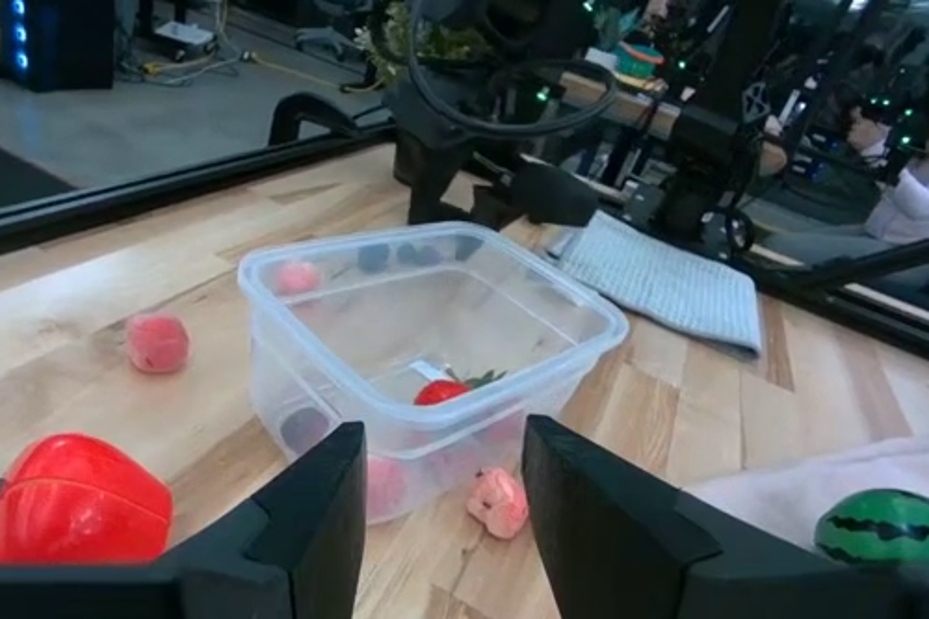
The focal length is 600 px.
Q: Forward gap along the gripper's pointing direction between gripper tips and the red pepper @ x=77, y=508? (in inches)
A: 2.3 inches
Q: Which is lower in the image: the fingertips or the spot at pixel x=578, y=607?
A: The spot at pixel x=578, y=607
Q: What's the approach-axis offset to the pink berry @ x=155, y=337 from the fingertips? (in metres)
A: 0.187 metres
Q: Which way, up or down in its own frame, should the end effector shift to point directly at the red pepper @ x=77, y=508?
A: Down
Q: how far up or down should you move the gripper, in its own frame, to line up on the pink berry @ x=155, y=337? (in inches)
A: 1.8 inches down
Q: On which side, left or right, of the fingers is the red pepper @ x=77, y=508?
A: Left
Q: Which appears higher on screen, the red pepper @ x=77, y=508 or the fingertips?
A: The fingertips
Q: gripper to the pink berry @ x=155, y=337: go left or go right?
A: Left
